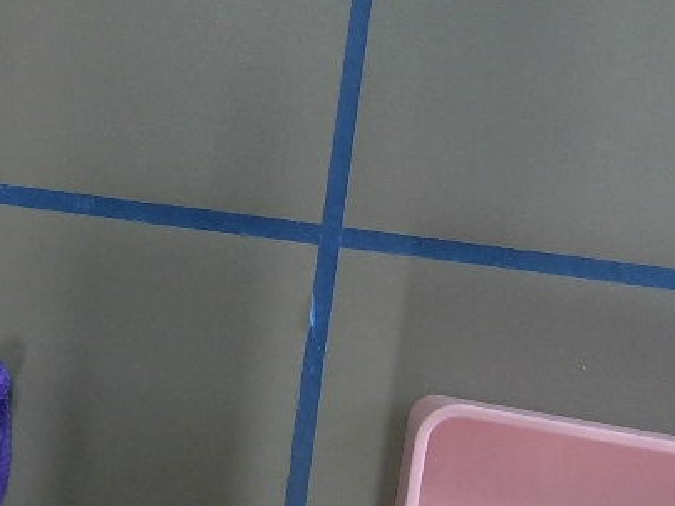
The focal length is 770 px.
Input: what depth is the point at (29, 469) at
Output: 36.8 centimetres
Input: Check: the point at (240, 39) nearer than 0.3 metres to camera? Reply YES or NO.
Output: NO
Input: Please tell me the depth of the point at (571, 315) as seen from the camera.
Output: 37.1 centimetres
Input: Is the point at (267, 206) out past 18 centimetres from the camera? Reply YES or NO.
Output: YES
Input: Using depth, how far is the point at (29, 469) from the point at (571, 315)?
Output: 26.7 centimetres
